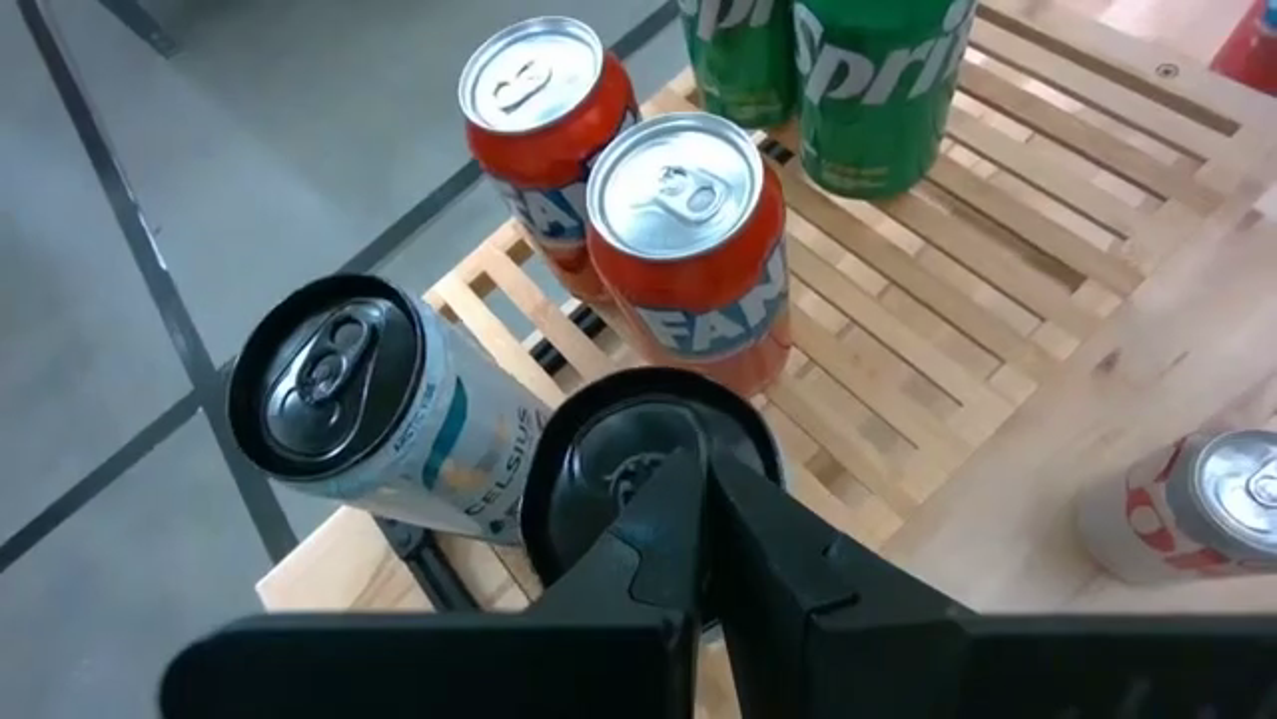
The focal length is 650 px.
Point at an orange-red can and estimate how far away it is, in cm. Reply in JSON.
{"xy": [543, 88], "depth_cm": 22.4}
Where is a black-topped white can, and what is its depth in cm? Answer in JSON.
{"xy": [380, 412], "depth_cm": 15.0}
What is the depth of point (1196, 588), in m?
0.36
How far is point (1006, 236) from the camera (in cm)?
29.5
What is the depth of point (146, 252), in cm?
196.7
